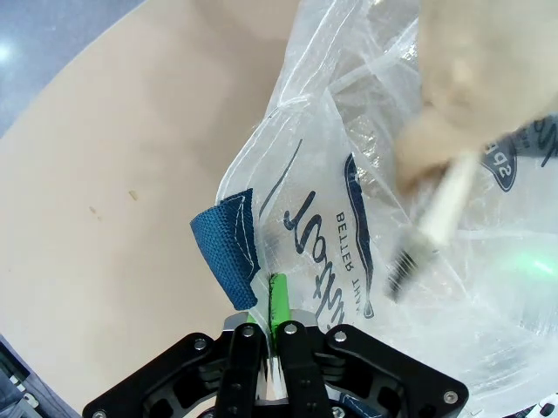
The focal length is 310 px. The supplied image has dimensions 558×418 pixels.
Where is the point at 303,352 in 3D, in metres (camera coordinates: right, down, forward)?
(0.006, 0.041, 0.094)

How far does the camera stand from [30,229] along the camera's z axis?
324 millimetres

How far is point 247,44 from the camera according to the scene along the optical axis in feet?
1.048

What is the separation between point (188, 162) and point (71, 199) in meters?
0.161

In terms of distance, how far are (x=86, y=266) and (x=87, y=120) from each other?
0.182m

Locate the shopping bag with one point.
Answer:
(349, 200)

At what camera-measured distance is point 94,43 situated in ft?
0.944

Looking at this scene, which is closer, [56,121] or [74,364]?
[56,121]

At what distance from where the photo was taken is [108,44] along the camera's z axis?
0.292 m

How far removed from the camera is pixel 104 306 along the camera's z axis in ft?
1.185

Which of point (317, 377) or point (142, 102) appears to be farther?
point (142, 102)

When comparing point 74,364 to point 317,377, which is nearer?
point 317,377

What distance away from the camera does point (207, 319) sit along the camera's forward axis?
1.265 ft

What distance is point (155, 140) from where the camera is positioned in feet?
1.082

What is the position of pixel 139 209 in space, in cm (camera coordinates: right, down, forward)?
(-17.2, -1.7, 34.4)

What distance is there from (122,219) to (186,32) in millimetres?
233

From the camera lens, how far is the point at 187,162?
13.44 inches

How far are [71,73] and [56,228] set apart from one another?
19.7 cm
